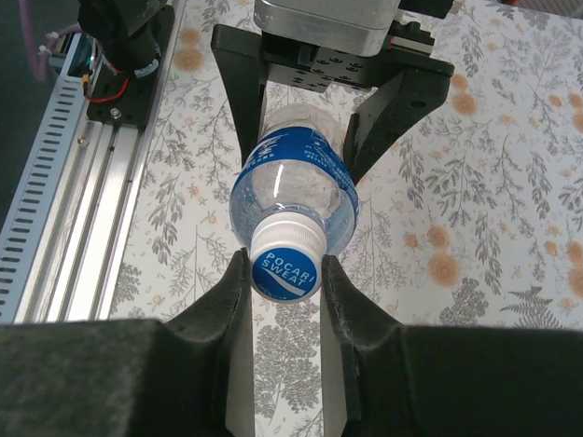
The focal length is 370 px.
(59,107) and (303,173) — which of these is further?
(59,107)

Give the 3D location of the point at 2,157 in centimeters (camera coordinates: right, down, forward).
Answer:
(-33.3, -7.1, 42.2)

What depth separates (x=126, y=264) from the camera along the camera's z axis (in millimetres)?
404

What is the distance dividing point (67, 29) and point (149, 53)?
0.14 meters

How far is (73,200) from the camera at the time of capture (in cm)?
41.8

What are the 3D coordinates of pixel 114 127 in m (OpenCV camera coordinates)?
(-0.220, -0.114, 0.455)

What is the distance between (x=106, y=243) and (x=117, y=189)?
0.07 m

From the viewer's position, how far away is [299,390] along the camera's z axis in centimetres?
38.7

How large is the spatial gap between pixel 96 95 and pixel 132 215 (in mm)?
160

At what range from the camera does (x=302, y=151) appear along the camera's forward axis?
6.57 inches

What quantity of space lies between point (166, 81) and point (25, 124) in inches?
6.86

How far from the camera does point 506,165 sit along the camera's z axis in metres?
0.52

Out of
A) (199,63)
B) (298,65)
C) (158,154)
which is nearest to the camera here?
(298,65)

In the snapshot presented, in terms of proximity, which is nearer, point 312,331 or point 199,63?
point 312,331

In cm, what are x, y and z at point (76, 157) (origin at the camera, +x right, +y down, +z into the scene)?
(-25.6, -7.3, 43.4)

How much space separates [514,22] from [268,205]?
2.268 ft

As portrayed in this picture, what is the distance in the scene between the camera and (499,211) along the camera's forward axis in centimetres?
49.3

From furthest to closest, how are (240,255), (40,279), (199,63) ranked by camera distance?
(199,63)
(40,279)
(240,255)

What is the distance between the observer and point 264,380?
384mm

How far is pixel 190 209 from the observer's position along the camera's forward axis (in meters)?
0.43

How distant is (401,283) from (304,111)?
11.40 inches

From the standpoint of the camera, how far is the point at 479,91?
55.7 centimetres
